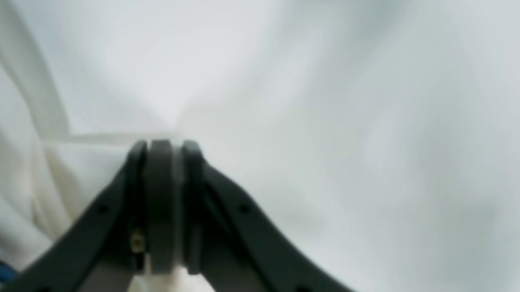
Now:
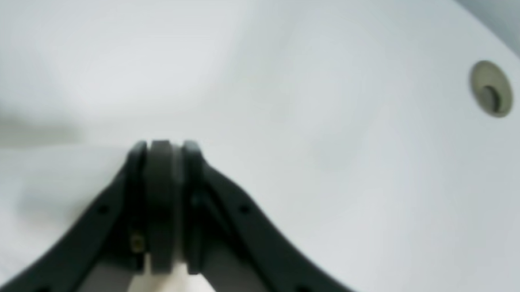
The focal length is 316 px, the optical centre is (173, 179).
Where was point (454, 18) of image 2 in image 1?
out of view
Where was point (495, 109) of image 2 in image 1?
out of view
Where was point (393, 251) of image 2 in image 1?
out of view
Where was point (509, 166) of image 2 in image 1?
out of view
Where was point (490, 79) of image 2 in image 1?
out of view
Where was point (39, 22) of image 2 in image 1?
out of view
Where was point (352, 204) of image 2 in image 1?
out of view
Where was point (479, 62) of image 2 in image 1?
out of view
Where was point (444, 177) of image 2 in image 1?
out of view
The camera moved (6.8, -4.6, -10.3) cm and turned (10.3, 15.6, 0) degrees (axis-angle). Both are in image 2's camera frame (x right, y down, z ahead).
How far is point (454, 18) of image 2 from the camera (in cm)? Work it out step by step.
Same point in image 1: out of view, so can't triangulate
Estimated depth ≈ 36.3 cm
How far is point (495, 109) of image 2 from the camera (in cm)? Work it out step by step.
Same point in image 1: out of view, so can't triangulate
Estimated depth ≈ 34.7 cm
